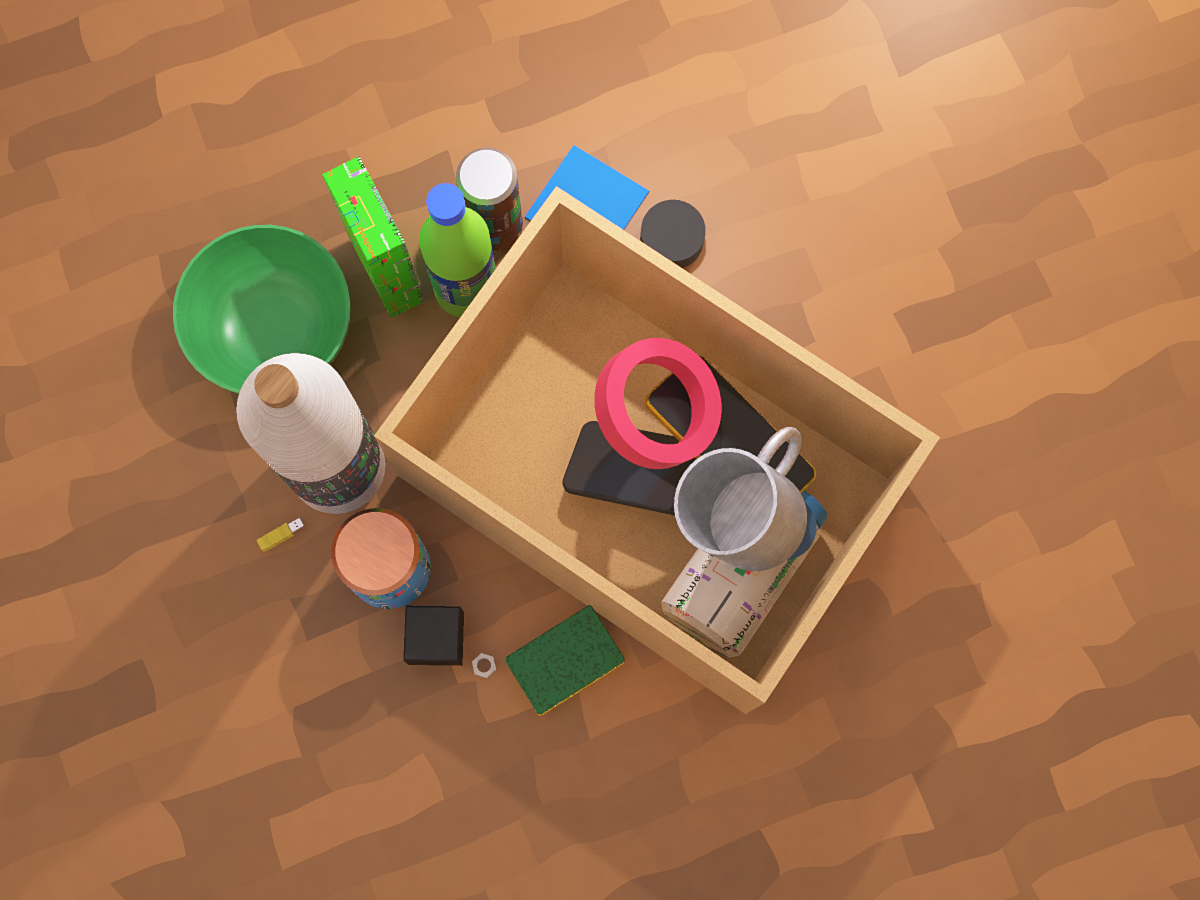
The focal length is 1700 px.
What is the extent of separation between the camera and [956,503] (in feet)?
5.068

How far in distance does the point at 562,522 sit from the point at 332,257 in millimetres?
315

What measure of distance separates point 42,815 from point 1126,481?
1012mm

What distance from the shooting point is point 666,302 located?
1.487 meters

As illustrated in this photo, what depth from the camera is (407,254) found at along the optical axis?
4.736 feet

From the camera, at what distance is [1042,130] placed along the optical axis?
1.619 meters

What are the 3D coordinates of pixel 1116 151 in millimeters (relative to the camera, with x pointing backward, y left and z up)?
(-1615, -491, 284)

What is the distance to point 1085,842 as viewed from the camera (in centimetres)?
148.4

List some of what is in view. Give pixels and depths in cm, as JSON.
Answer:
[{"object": "box", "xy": [374, 236], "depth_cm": 141.4}, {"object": "bowl", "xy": [259, 303], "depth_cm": 157.6}]

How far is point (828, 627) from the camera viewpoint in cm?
152.1

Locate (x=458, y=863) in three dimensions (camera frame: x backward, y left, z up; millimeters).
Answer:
(-1478, 123, -360)

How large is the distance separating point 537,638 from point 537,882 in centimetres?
21.1

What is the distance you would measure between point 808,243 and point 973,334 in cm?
17.5

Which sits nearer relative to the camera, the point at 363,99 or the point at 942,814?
the point at 942,814

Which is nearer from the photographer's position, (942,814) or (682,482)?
(682,482)

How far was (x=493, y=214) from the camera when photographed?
1488 mm

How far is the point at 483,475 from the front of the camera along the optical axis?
5.068 feet

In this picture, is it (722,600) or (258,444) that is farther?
(722,600)
